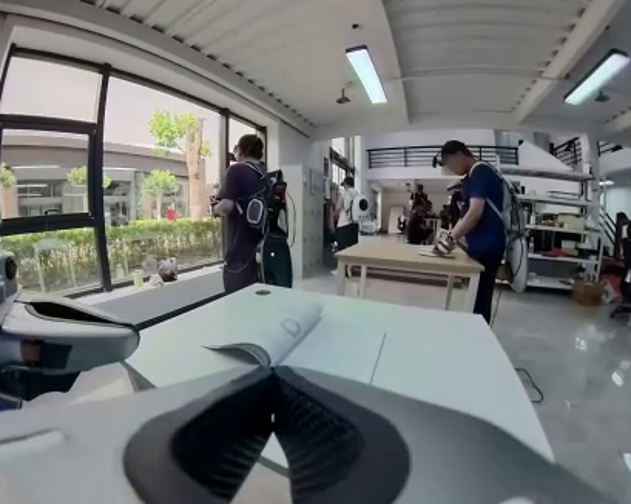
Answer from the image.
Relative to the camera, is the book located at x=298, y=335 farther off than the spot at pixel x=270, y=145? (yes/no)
No.
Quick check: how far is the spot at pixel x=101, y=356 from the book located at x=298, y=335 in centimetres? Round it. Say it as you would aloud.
Thirty-nine centimetres.
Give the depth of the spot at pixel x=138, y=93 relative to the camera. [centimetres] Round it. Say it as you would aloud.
One hundred seventy-seven centimetres.
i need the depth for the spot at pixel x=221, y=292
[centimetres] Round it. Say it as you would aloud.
Two hundred eighty-five centimetres.
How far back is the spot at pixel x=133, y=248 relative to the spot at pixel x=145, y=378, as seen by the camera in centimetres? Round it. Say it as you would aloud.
One hundred seventy-two centimetres.
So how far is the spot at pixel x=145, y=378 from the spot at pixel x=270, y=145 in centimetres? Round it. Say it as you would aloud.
Four hundred seven centimetres.
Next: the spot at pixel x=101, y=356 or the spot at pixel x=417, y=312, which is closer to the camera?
The spot at pixel x=101, y=356.
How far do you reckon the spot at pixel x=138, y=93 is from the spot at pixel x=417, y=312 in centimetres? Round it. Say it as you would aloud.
Three hundred eight centimetres.
